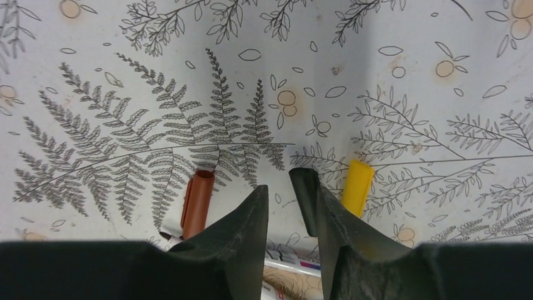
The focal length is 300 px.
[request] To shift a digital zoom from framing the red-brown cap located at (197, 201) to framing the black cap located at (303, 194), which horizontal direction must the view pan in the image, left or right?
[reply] right
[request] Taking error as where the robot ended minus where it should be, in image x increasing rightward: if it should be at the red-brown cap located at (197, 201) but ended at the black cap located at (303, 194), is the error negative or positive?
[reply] positive
